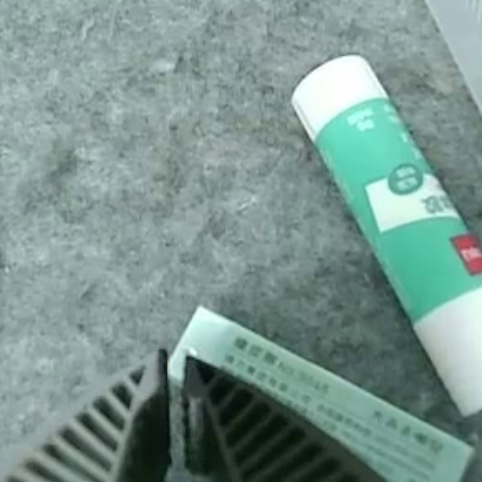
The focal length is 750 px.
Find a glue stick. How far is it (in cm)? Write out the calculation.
Pixel: (476, 340)
Endpoints: (376, 255), (455, 210)
Apparent size = √((455 − 376)² + (255 − 210)²) = 91 px
Real size ≈ 1.9 cm
Depth = focal length × real size / apparent size = 750 × 1.9 / 91 = 15.7 cm
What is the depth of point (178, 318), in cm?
16.6
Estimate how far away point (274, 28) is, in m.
0.193
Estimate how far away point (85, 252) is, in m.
0.173
